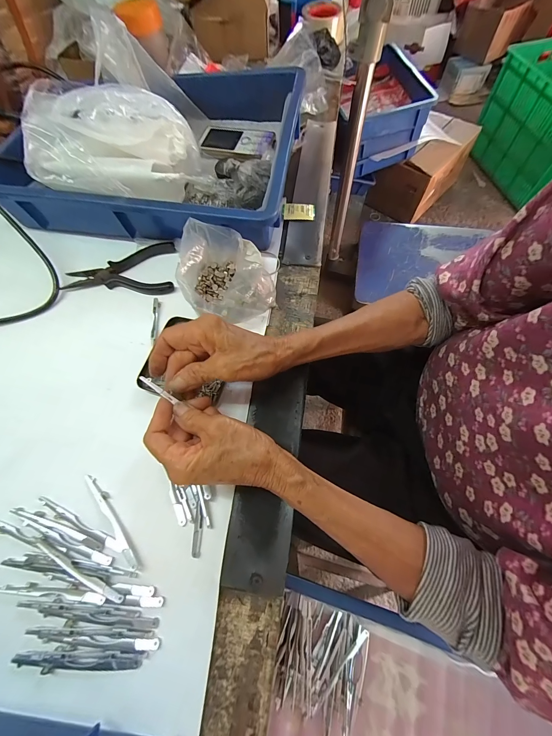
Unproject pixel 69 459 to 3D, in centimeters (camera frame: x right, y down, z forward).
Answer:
(-21.8, 9.5, 30.7)

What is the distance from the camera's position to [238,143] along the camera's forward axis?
0.46m

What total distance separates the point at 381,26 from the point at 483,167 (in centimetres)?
121.7

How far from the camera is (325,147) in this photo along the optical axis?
501mm

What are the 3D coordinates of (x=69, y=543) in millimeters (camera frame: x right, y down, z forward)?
(-188, 159, 267)

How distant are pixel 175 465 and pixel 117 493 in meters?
0.12

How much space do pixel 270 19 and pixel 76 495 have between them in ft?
3.88

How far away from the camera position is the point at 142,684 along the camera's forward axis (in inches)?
8.85

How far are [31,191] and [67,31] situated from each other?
1.990 ft

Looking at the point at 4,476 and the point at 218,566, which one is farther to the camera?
the point at 4,476

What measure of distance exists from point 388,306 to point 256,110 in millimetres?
435

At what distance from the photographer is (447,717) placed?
0.34m

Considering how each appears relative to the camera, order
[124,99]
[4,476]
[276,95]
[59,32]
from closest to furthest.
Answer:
[4,476] → [124,99] → [276,95] → [59,32]

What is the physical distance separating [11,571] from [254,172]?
0.49 meters

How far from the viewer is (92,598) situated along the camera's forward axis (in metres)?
0.25

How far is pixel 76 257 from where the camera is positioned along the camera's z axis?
1.455 ft

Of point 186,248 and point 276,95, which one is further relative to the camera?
point 276,95

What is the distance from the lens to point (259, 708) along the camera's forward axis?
0.719 ft

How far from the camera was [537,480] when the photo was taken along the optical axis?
209mm

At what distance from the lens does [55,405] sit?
34.2 centimetres

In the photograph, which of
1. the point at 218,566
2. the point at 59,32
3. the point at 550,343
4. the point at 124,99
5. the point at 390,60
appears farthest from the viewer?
the point at 390,60

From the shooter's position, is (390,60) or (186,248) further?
(390,60)

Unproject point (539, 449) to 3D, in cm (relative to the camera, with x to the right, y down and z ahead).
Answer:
(18.0, 5.5, 20.2)
